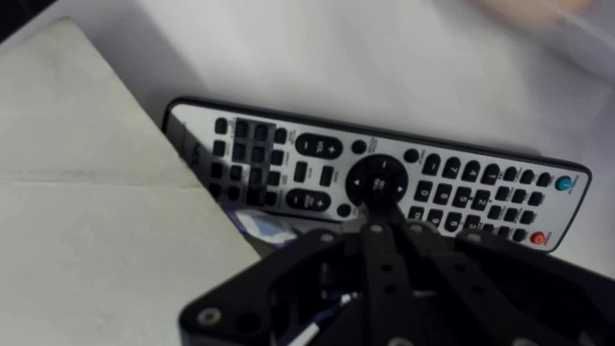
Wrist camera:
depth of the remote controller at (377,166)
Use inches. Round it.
Approximately 7 inches.
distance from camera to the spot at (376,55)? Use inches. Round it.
Approximately 7 inches.
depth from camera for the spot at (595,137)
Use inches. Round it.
Approximately 8 inches.
